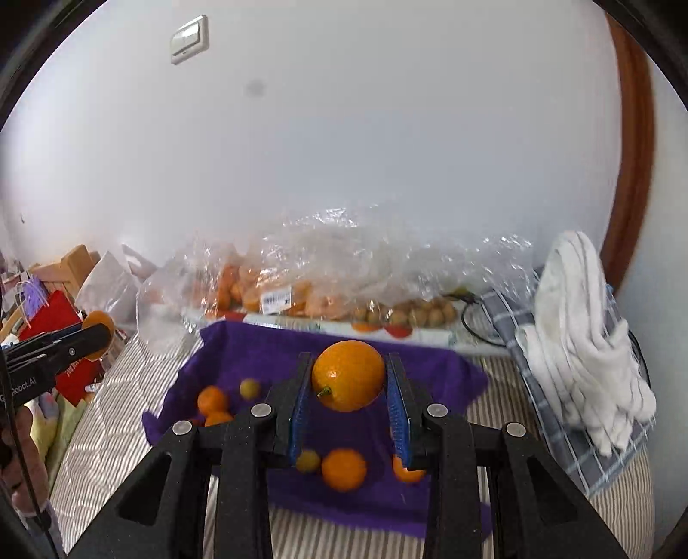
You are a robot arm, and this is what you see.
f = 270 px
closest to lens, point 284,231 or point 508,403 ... Point 508,403
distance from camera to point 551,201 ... 333 mm
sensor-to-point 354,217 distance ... 348 mm
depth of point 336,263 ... 393 mm
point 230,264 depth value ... 431 mm
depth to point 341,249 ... 389 mm
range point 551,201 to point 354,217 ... 339 mm
